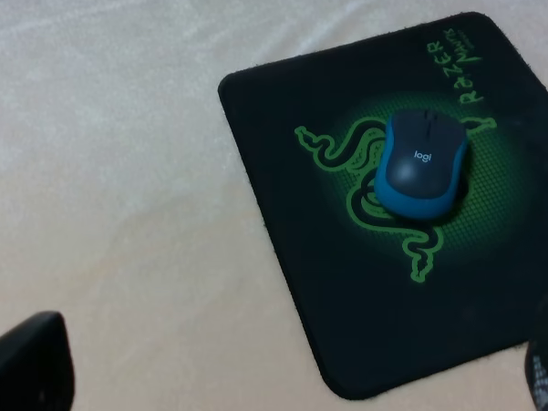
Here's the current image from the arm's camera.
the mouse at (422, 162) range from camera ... 36.7 cm
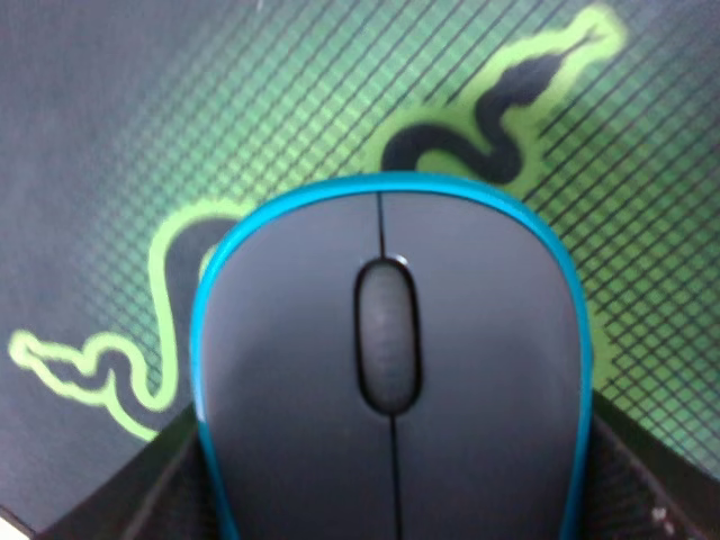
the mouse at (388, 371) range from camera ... 9.3 cm
